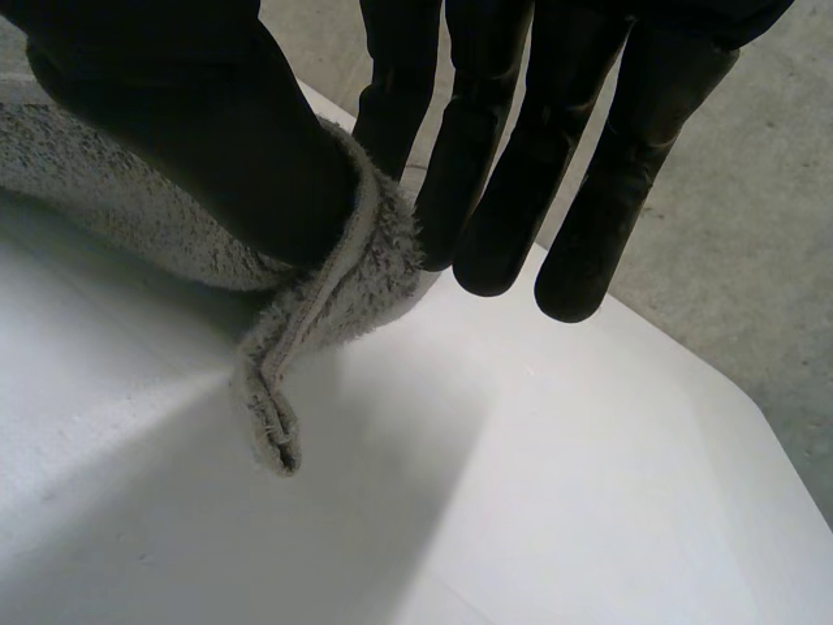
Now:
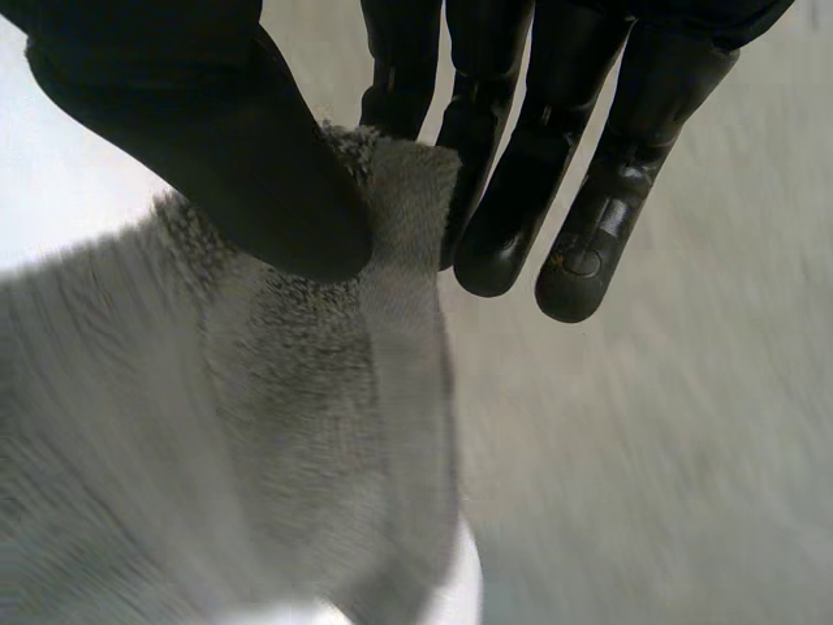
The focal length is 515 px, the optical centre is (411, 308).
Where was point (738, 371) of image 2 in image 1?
out of view
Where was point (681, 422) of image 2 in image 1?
out of view
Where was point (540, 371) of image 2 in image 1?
[772, 211]
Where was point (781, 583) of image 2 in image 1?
out of view
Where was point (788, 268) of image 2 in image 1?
out of view
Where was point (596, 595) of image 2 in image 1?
out of view
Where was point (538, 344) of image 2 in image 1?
[762, 185]
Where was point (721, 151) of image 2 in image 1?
out of view
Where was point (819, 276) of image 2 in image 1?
out of view
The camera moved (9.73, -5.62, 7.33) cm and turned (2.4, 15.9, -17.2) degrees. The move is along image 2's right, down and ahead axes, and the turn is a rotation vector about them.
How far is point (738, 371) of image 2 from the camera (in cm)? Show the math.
In image 1: out of view, so can't triangulate
Depth ≈ 55.9 cm
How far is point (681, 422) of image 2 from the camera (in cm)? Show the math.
In image 1: out of view, so can't triangulate
Depth ≈ 57.7 cm
